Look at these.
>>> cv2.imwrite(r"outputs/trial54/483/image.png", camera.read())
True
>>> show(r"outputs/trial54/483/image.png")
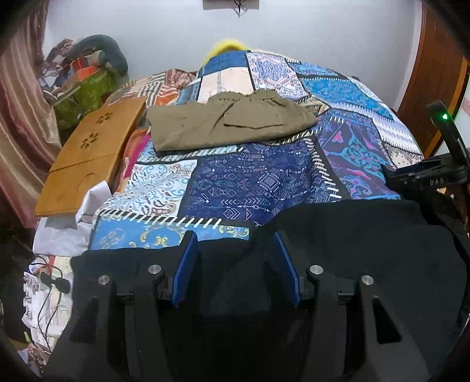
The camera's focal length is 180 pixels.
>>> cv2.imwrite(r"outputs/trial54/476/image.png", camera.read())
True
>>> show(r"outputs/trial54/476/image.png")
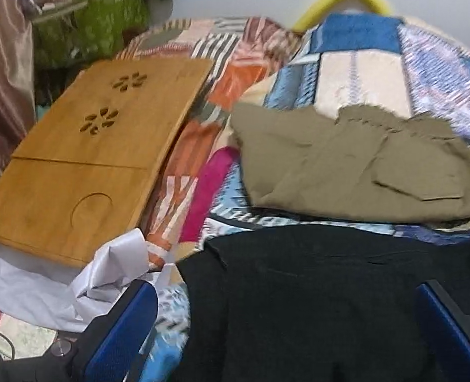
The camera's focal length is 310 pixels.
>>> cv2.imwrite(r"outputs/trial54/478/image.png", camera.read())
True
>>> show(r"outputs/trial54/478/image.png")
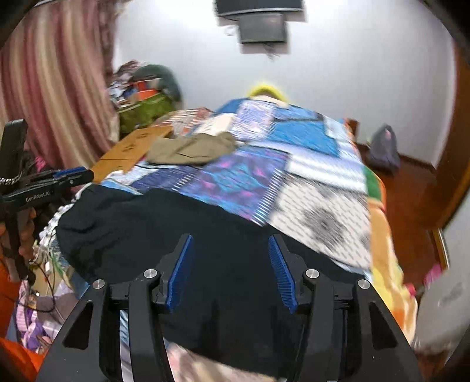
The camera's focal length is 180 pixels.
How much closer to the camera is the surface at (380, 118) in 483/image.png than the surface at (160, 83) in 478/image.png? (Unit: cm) 111.4 cm
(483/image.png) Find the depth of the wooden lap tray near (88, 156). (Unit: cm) Around 38.0 cm
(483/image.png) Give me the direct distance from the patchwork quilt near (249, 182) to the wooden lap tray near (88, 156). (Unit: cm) Around 46.5 cm
